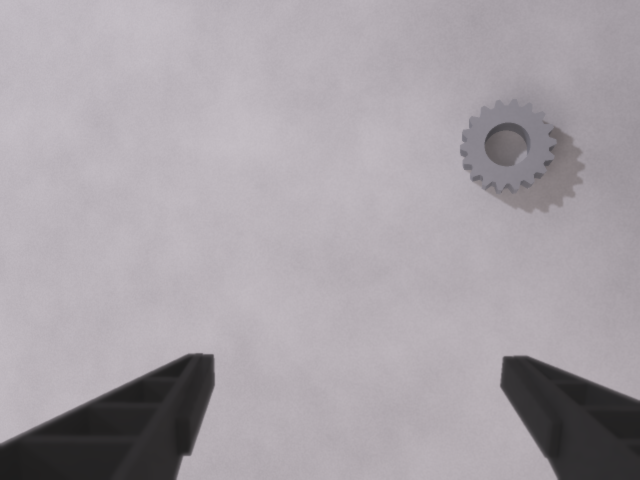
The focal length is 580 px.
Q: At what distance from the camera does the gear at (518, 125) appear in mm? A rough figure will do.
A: 192 mm
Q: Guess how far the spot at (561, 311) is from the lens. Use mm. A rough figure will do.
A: 196 mm
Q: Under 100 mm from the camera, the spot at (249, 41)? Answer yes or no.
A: No
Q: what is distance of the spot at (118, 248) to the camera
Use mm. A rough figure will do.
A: 238 mm
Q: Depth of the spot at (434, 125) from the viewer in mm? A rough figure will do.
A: 209 mm
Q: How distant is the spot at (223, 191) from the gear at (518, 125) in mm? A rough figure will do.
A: 111 mm
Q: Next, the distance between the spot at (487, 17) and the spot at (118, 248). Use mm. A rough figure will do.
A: 167 mm
